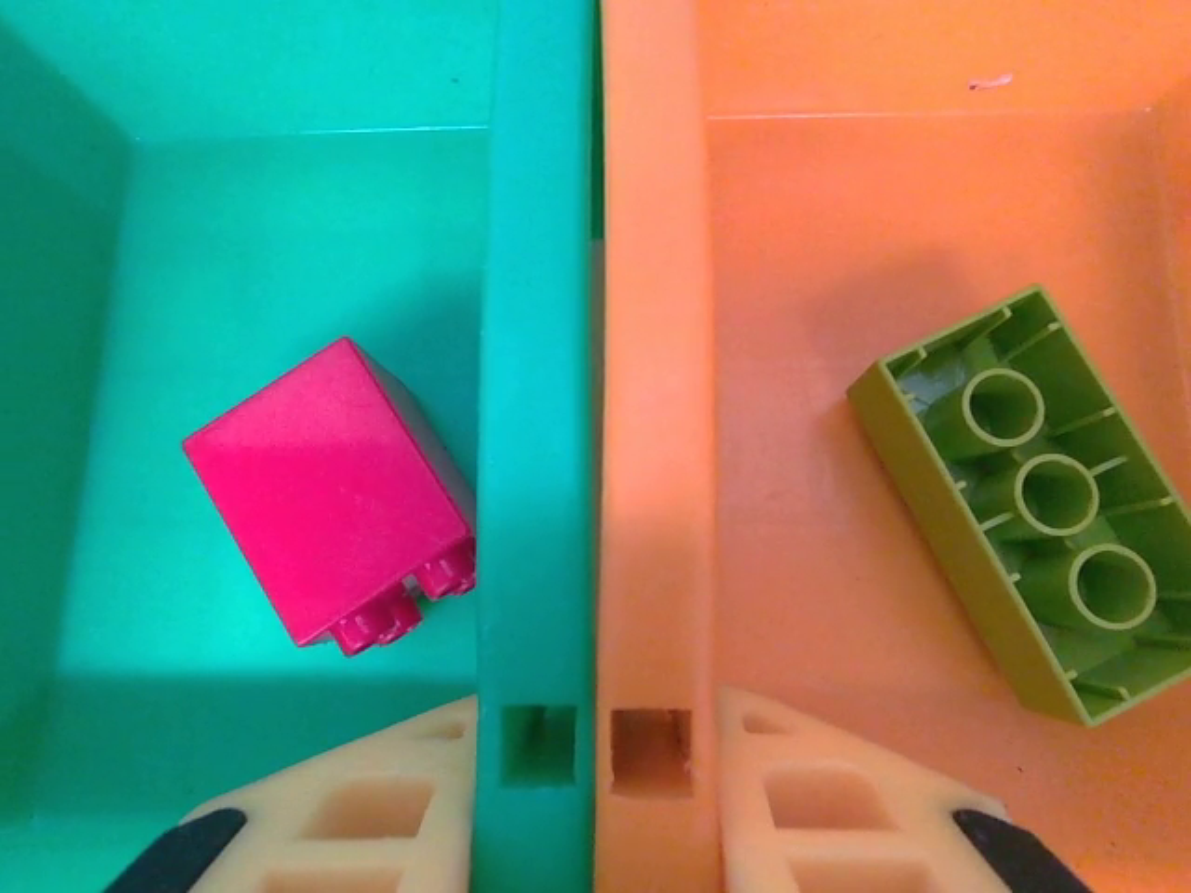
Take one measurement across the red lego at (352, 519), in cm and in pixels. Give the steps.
True size ≈ 4.5 cm
Edges: (266, 385), (419, 623)
Apparent size = √((419 − 266)² + (623 − 385)²) = 283 px
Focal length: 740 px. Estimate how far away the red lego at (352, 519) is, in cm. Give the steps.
Depth = focal length × true size ÷ apparent size = 740 × 4.5 ÷ 283 = 11.8 cm
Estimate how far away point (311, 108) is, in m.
0.148
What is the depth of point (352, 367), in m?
0.115
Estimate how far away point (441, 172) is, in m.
0.155
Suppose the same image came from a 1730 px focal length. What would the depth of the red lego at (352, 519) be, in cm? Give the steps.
Depth = focal length × true size ÷ apparent size = 1730 × 4.5 ÷ 283 = 27.5 cm
